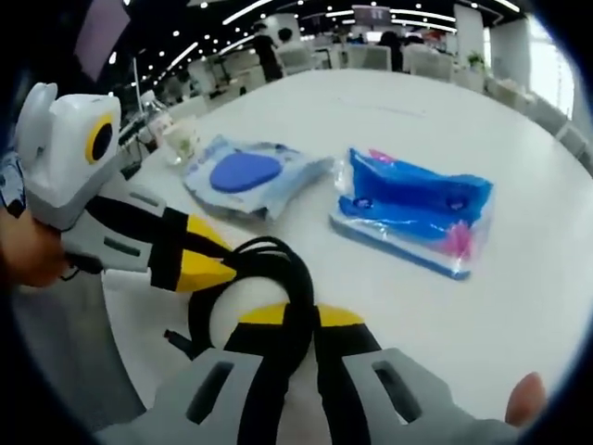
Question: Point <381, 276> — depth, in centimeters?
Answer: 12.7

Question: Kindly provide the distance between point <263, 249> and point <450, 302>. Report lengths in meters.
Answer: 0.151

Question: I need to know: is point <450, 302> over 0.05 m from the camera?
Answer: Yes

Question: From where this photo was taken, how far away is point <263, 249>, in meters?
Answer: 0.157

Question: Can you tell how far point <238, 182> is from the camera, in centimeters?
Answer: 21.9

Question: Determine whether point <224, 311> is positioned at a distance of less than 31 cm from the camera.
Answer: Yes

